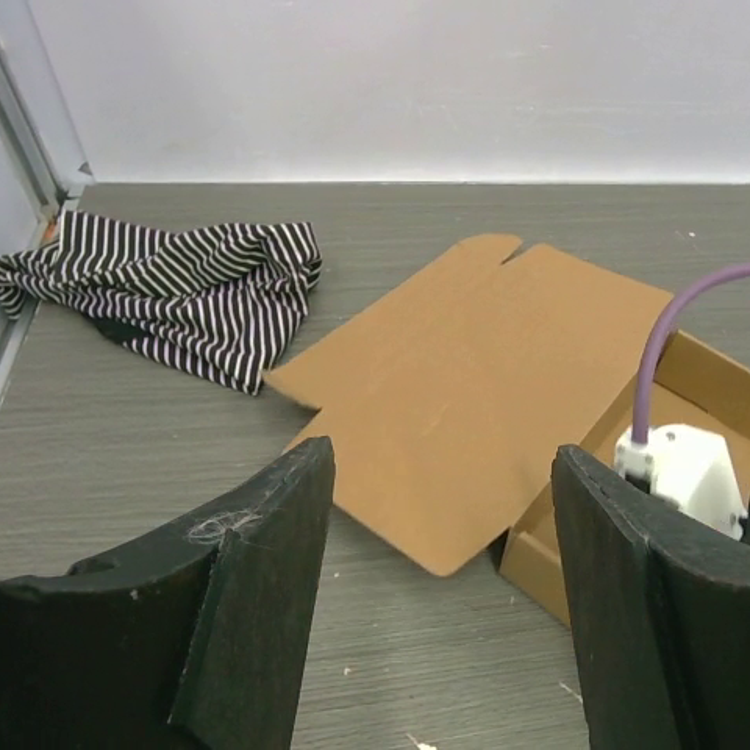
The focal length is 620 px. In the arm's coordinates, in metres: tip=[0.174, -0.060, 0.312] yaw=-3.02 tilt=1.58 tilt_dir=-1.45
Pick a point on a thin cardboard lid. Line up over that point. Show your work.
Thin cardboard lid: at (488, 363)
Spot straight below the gripper: (387, 714)
Error right in the image ≈ 0.064 m
Error up in the image ≈ 0.247 m
Image right, in the arm's axes = (cos(yaw), sin(yaw)) = (cos(-3.02), sin(-3.02)) = (-0.993, -0.121)
Image up, in the arm's axes = (-sin(yaw), cos(yaw)) = (0.121, -0.993)
Move = error right * image right + error up * image up = 0.064 * (-0.993, -0.121) + 0.247 * (0.121, -0.993) = (-0.034, -0.253) m
Goal = tip + move = (0.174, -0.060) + (-0.034, -0.253) = (0.140, -0.313) m
Distance to move = sqrt((-0.034)^2 + (-0.253)^2) = 0.255 m
Lined up before moving (within 0.02 m)? 0.255 >= 0.02, so no
